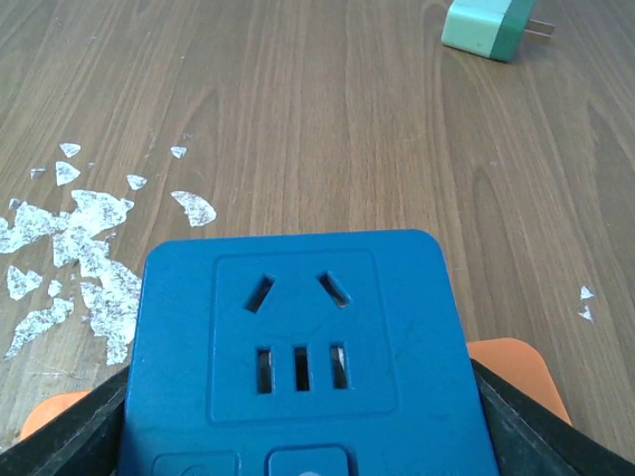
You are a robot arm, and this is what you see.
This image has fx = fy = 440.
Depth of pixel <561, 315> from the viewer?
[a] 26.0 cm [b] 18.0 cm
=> b
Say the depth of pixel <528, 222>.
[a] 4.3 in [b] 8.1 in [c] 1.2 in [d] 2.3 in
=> b
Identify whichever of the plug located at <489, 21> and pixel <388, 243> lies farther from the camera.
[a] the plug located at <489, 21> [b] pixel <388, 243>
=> a
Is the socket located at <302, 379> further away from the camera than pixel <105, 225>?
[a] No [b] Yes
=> a
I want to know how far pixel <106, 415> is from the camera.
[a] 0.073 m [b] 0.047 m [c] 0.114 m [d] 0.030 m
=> a
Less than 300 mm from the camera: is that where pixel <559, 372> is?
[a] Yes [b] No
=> a
